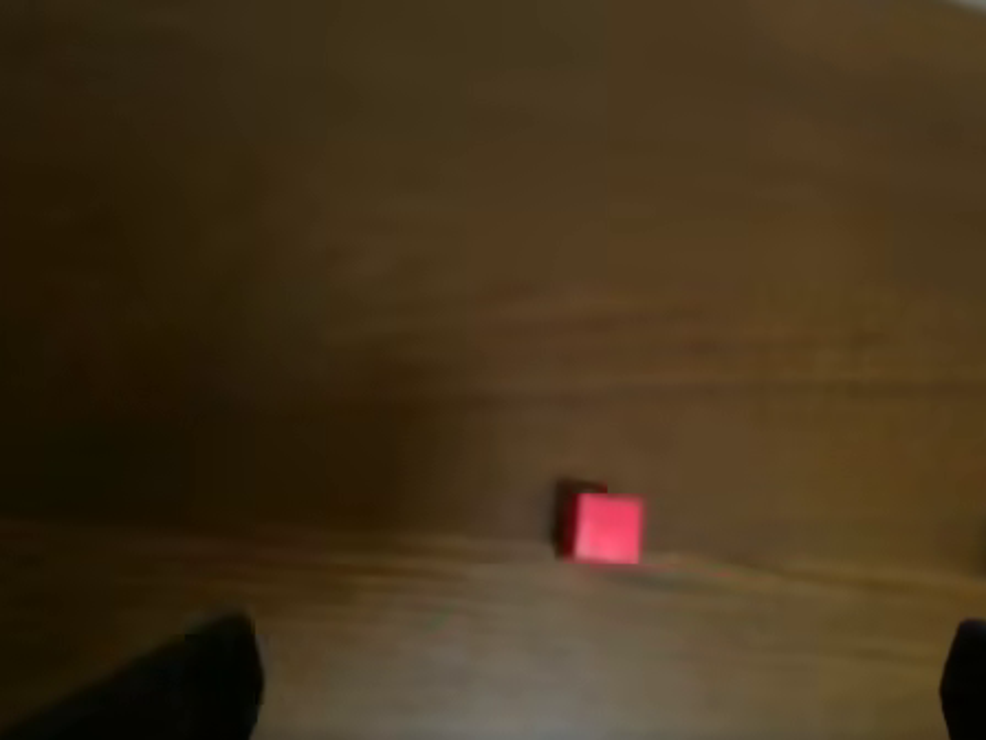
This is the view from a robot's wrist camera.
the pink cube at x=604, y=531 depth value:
29.0 cm.
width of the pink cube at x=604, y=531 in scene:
2.9 cm.
